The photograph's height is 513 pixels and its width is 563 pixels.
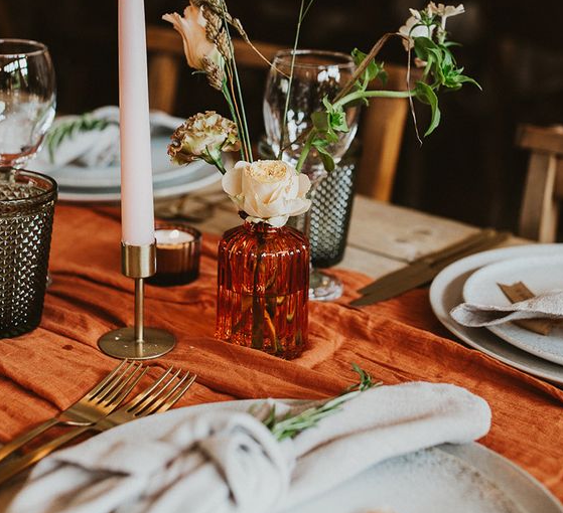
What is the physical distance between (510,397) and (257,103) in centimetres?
306

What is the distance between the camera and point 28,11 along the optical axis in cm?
412

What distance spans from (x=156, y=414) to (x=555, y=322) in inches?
15.3

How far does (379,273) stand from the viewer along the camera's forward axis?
41.1 inches

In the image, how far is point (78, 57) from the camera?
4.01 meters

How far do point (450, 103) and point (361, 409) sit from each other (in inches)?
139

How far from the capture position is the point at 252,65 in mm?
1785

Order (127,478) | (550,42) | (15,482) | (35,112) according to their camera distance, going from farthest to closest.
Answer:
(550,42), (35,112), (15,482), (127,478)

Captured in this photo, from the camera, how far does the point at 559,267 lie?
3.32 ft

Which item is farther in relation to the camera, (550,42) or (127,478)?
(550,42)

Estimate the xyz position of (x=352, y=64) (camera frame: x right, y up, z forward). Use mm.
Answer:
(72, 197, 966)

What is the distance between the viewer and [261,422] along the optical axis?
617mm

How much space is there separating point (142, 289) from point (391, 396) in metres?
0.27

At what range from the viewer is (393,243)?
44.3 inches

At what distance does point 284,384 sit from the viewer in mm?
758

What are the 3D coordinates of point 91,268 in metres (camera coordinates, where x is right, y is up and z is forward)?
(-0.20, -0.01, 1.00)

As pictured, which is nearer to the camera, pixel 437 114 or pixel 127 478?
pixel 127 478

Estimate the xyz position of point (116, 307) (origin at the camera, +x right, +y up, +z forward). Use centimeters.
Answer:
(-16, -5, 92)

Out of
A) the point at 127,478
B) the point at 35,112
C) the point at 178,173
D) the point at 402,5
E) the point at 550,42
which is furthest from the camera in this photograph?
the point at 402,5

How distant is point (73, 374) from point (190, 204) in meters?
0.48

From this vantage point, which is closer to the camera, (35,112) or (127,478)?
(127,478)

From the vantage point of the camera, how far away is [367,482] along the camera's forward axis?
1.98ft

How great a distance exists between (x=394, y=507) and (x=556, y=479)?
5.4 inches
